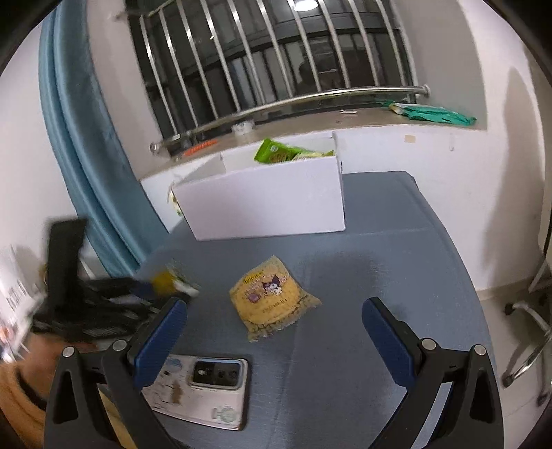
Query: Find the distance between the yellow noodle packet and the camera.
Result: 22.1 cm
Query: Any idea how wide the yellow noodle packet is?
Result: 7.7 cm
